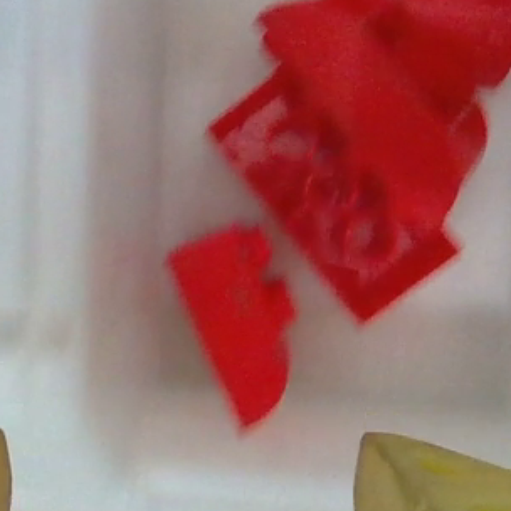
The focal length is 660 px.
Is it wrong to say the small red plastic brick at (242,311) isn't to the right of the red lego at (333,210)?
no
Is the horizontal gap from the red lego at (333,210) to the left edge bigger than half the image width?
yes
